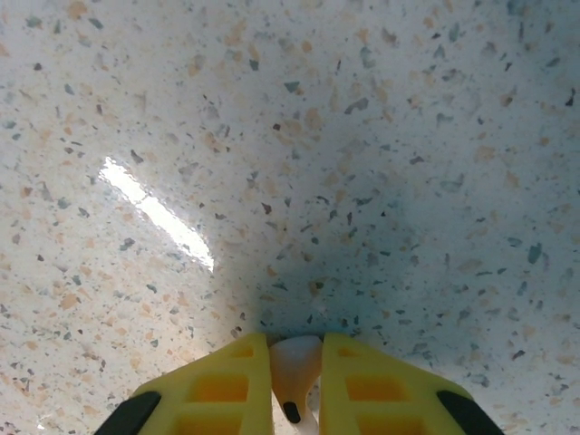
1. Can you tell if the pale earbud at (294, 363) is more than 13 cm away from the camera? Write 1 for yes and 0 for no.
0
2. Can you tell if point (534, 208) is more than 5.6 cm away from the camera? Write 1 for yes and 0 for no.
1
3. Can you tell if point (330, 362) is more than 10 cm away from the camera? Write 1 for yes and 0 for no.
0
